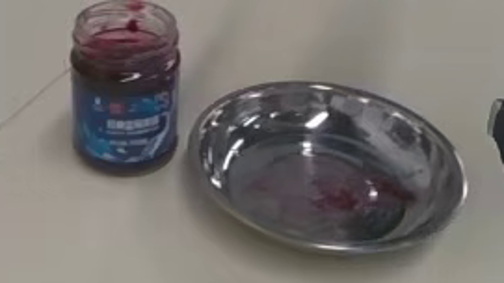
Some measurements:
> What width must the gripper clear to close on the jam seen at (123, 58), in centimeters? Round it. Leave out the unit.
5
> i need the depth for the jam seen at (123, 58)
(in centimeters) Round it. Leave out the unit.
35
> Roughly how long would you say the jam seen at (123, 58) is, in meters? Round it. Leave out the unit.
0.09
